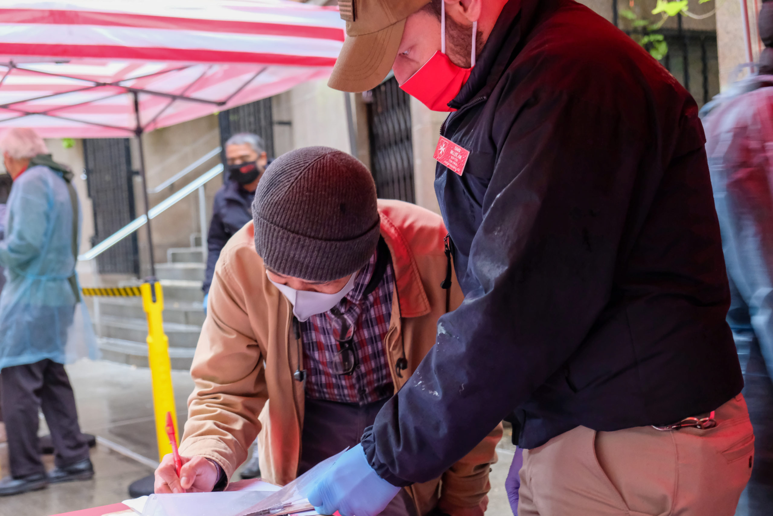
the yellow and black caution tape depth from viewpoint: 12.9ft
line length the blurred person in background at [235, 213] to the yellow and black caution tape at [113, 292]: 1.9ft
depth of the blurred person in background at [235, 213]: 13.2ft
